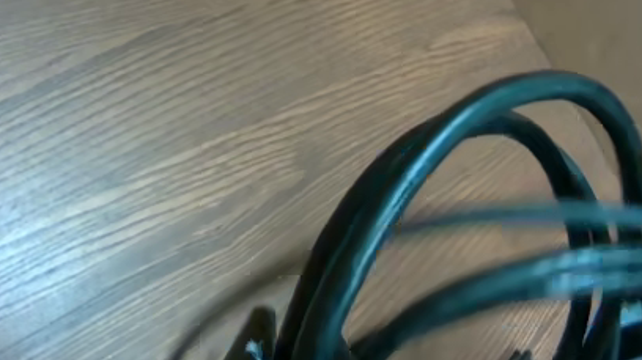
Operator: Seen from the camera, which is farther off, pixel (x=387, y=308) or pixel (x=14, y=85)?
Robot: It's pixel (x=387, y=308).
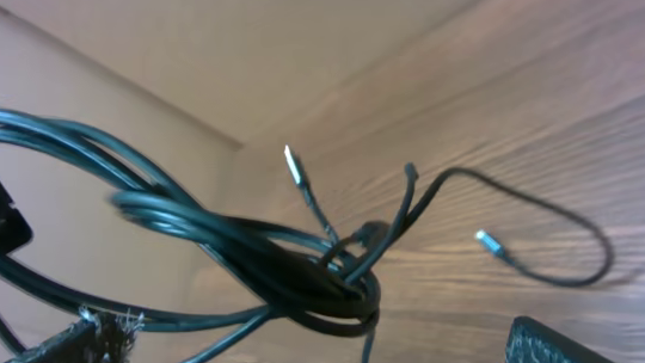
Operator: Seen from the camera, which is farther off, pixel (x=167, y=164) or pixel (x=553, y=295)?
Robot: It's pixel (x=167, y=164).
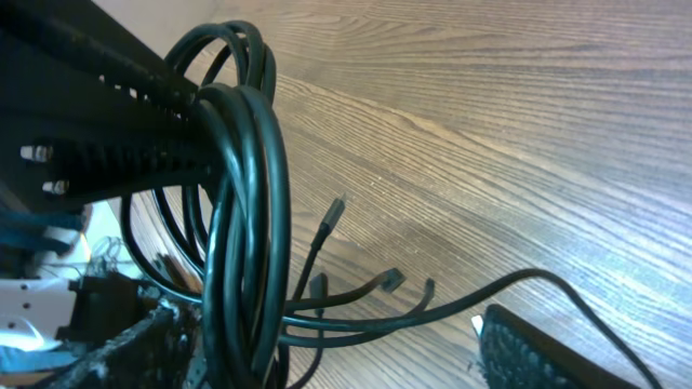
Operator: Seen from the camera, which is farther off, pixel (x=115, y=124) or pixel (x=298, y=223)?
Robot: It's pixel (x=298, y=223).
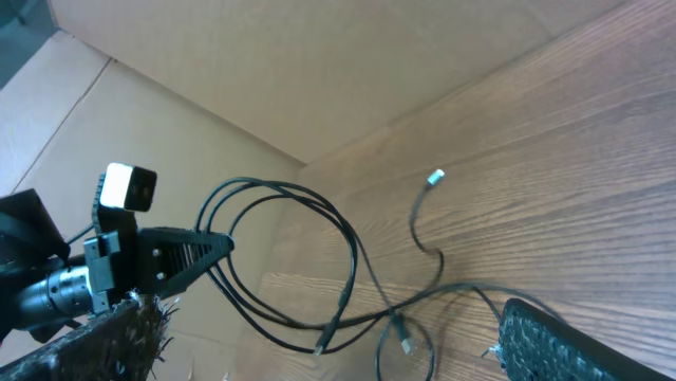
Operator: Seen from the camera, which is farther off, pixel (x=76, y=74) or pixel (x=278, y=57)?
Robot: It's pixel (x=76, y=74).
